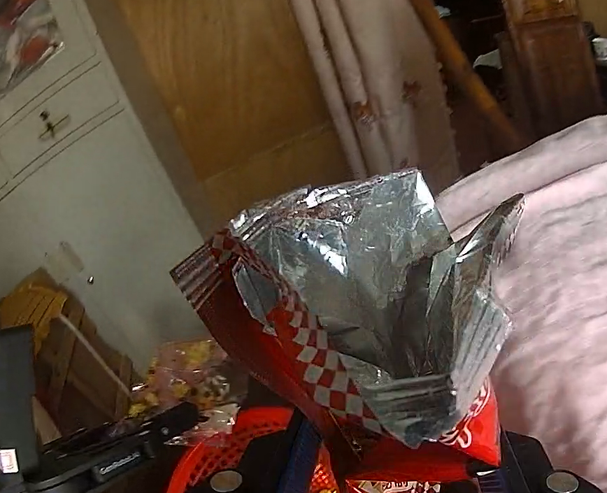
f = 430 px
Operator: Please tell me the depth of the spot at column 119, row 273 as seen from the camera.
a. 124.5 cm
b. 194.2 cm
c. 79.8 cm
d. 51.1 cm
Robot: a
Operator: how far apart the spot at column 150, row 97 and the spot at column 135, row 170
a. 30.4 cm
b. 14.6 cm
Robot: a
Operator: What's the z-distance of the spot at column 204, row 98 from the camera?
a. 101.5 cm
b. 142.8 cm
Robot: b
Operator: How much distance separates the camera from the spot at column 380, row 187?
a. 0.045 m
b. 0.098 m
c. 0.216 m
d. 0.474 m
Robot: b
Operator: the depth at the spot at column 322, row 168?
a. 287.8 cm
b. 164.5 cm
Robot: b
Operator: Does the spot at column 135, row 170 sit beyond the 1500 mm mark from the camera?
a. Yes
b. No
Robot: b
